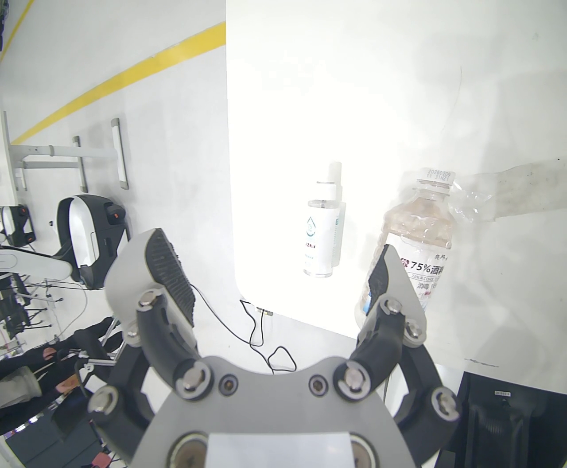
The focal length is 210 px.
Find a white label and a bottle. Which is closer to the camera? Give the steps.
White label: pixel (321, 220), depth ≈ 24.8 cm
Bottle: pixel (418, 226), depth ≈ 18.9 cm
Comparison: 18.9 < 24.8
Closer to the camera: bottle
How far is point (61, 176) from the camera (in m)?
2.020
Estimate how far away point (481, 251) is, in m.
0.210
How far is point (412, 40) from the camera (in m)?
0.195
